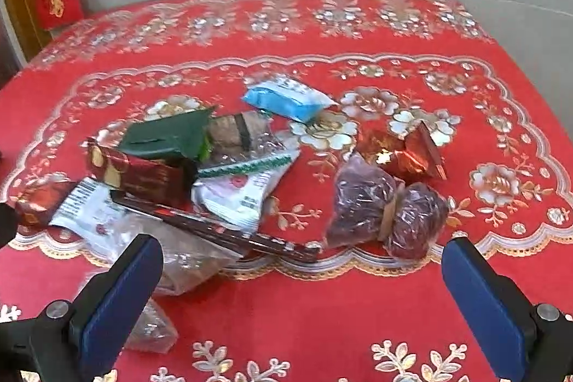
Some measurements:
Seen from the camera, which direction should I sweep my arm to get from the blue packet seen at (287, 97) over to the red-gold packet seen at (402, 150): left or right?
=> Right
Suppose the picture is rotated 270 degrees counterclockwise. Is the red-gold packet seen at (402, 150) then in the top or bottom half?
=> Bottom
